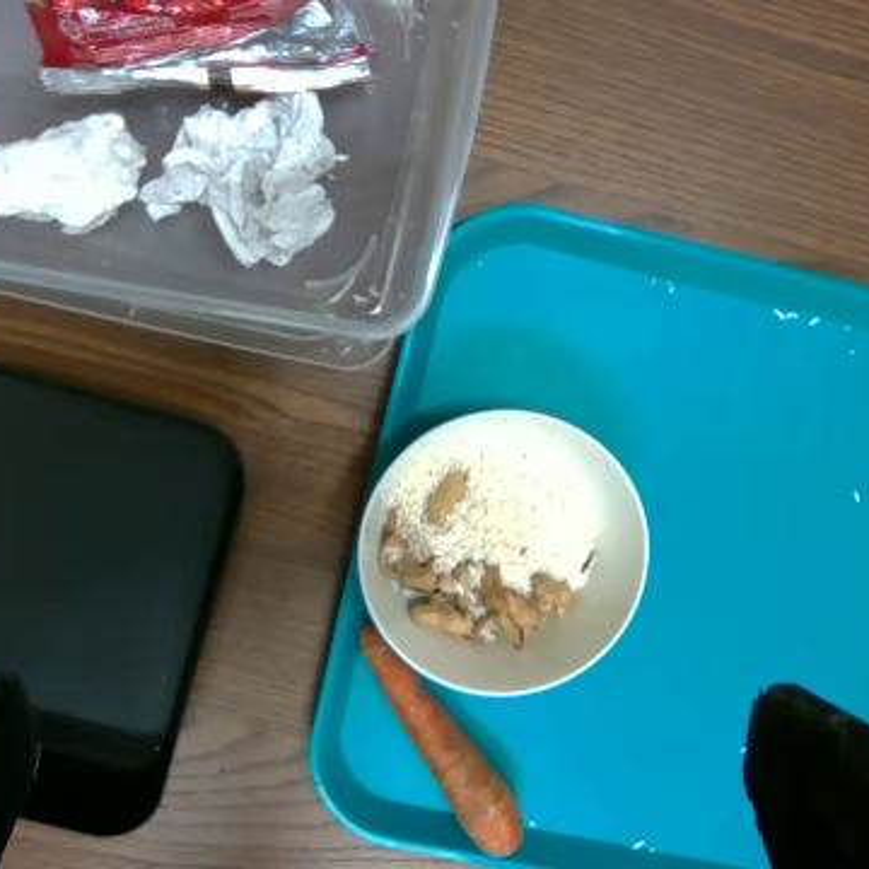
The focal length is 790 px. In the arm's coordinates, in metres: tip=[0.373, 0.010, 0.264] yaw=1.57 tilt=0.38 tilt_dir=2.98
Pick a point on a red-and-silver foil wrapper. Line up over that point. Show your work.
Red-and-silver foil wrapper: pixel (199, 37)
Going straight down, the gripper lands at: (354, 463)
Error right in the image ~ -0.061 m
Error up in the image ~ 0.169 m
Image right, in the arm's axes = (cos(yaw), sin(yaw)) = (cos(1.57), sin(1.57)) = (0.001, 1.000)
Image up, in the arm's axes = (-sin(yaw), cos(yaw)) = (-1.000, 0.001)
Move = error right * image right + error up * image up = -0.061 * (0.001, 1.000) + 0.169 * (-1.000, 0.001) = (-0.169, -0.061) m
Goal = tip + move = (0.373, 0.010) + (-0.169, -0.061) = (0.204, -0.051) m
Distance to move = sqrt((-0.169)**2 + (-0.061)**2) = 0.180 m
Lined up already (within 0.02 m)? 0.180 >= 0.02, so no
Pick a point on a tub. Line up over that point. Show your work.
Tub: pixel (416, 266)
Going straight down, the gripper lands at: (354, 463)
Error right in the image ~ 0.018 m
Error up in the image ~ 0.075 m
Image right, in the arm's axes = (cos(yaw), sin(yaw)) = (cos(1.57), sin(1.57)) = (0.001, 1.000)
Image up, in the arm's axes = (-sin(yaw), cos(yaw)) = (-1.000, 0.001)
Move = error right * image right + error up * image up = 0.018 * (0.001, 1.000) + 0.075 * (-1.000, 0.001) = (-0.075, 0.018) m
Goal = tip + move = (0.373, 0.010) + (-0.075, 0.018) = (0.298, 0.028) m
Distance to move = sqrt((-0.075)**2 + 0.018**2) = 0.077 m
Lined up already (within 0.02 m)? 0.077 >= 0.02, so no
